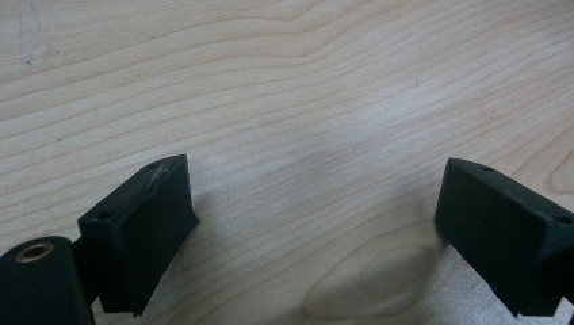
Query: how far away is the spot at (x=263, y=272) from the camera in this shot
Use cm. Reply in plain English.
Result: The range from the camera to the spot at (x=263, y=272) is 9.1 centimetres.
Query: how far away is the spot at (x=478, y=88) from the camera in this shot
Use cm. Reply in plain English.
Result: The range from the camera to the spot at (x=478, y=88) is 12.4 centimetres.
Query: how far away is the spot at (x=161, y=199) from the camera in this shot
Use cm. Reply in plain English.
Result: The range from the camera to the spot at (x=161, y=199) is 7.1 centimetres.
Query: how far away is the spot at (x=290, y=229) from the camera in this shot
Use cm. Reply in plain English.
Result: The range from the camera to the spot at (x=290, y=229) is 9.7 centimetres.
